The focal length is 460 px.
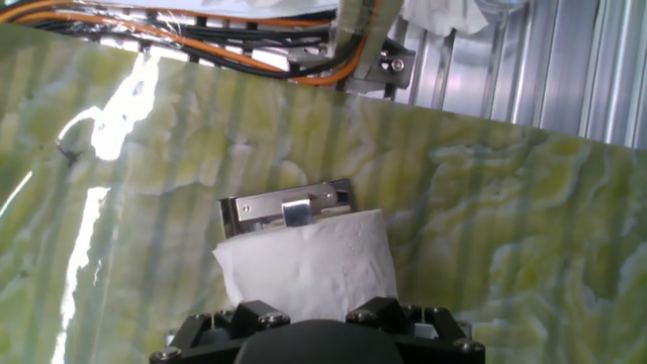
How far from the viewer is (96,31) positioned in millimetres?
362

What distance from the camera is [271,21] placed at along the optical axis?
362mm

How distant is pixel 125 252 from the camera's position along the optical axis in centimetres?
35.8

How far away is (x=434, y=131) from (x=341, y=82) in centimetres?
8.5

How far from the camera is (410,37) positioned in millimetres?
372

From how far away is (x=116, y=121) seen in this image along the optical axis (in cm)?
36.1

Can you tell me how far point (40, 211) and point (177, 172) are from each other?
0.356ft

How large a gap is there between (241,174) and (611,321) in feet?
1.04

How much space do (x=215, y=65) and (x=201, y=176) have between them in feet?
0.29

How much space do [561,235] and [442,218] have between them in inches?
3.80

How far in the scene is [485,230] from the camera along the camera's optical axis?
0.37m

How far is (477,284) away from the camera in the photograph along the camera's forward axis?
1.194 feet

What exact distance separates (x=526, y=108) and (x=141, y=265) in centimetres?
33.2

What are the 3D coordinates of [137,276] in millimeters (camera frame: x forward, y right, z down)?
(357, -147, 77)

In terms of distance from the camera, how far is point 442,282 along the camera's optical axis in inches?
14.31

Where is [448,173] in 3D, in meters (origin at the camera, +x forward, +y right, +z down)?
(0.367, 0.098, -0.004)

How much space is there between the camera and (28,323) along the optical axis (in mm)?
353

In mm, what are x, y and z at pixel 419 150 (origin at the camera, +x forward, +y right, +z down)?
(368, 75, -22)
